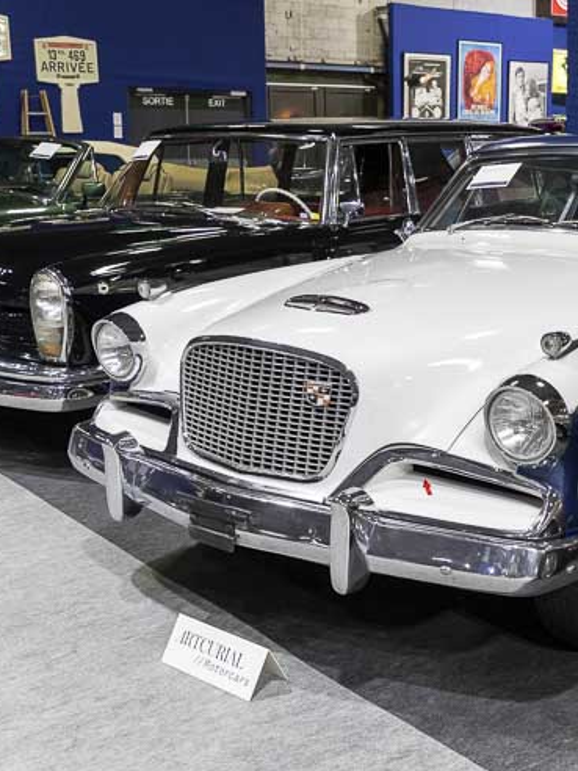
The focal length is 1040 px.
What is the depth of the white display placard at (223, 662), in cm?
294.1
